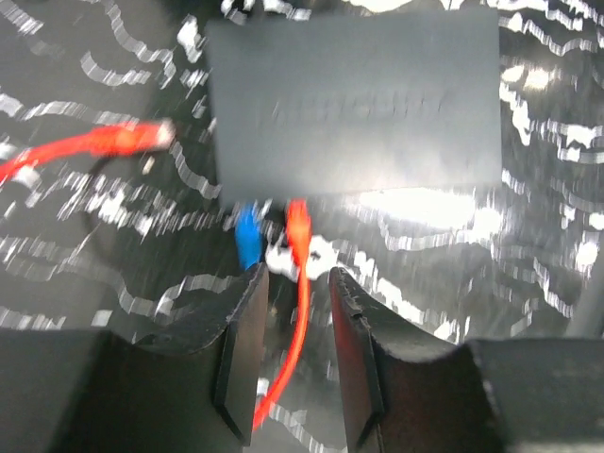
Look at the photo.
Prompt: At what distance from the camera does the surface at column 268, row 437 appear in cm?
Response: 24.4

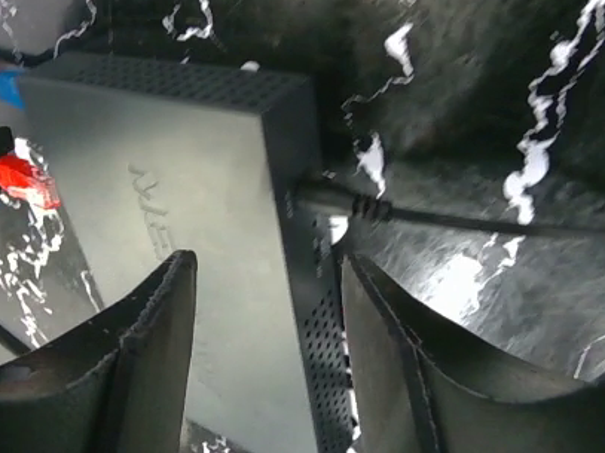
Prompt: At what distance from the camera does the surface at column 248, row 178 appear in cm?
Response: 15.1

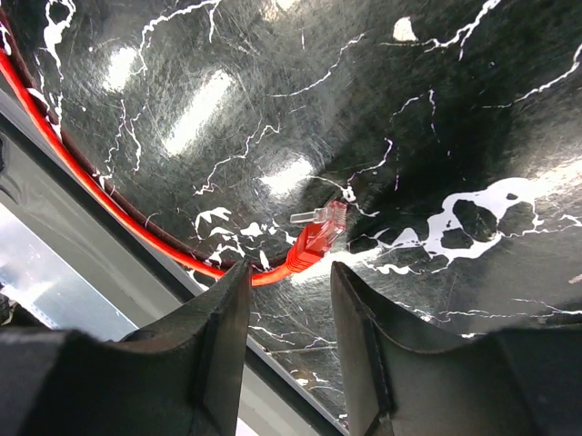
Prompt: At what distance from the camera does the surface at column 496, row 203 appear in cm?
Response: 10.8

